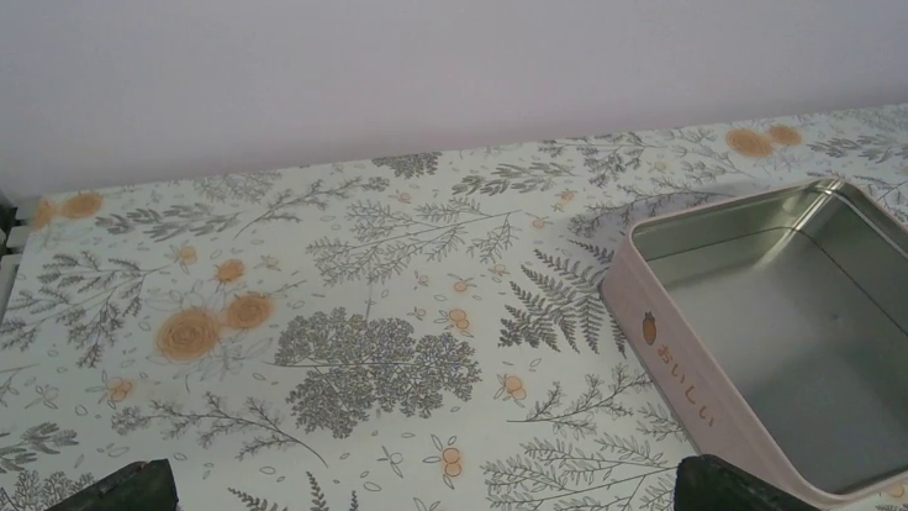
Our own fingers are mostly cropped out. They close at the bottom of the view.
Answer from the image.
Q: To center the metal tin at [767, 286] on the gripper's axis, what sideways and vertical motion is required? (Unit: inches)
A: 9.9in right, 3.3in down
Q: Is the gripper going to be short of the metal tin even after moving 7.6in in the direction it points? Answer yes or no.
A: yes
